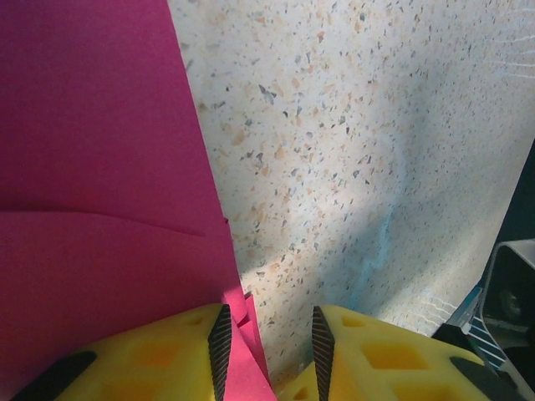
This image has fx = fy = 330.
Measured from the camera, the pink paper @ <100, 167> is 0.062 m away.
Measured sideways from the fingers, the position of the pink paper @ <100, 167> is 0.033 m left.
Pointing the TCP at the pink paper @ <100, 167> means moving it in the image up.
